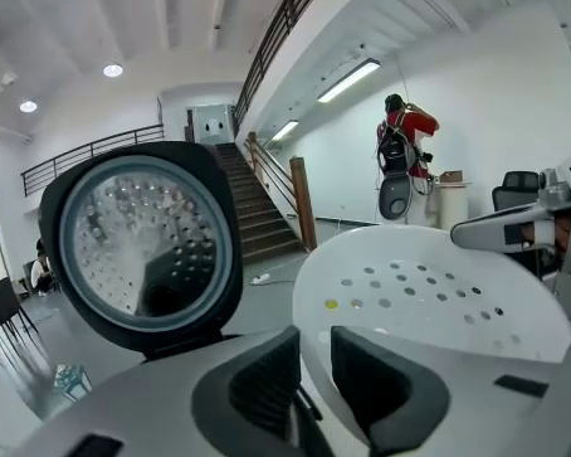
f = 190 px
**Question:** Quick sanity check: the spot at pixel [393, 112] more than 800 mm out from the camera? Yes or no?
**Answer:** Yes.

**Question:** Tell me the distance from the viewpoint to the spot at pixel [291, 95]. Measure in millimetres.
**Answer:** 2742 mm.

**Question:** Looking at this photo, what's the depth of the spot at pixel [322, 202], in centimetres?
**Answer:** 418.5 cm.

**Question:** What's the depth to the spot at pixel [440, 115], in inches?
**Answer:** 60.4 in.

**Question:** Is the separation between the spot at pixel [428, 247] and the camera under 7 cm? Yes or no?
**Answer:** No.

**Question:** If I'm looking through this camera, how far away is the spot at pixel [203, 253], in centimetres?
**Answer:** 24.3 cm.

